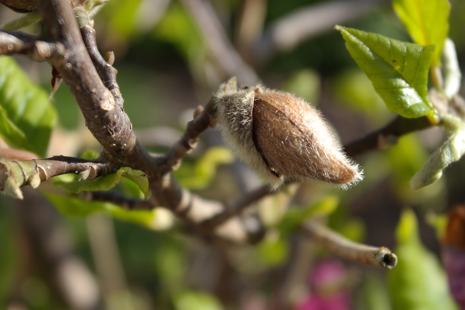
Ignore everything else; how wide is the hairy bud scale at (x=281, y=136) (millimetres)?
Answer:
14
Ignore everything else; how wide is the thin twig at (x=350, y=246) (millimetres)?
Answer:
4
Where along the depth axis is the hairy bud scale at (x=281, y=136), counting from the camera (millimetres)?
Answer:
104
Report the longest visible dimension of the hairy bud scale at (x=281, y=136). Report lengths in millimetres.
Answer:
27
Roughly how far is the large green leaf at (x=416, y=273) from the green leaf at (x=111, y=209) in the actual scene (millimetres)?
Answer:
73
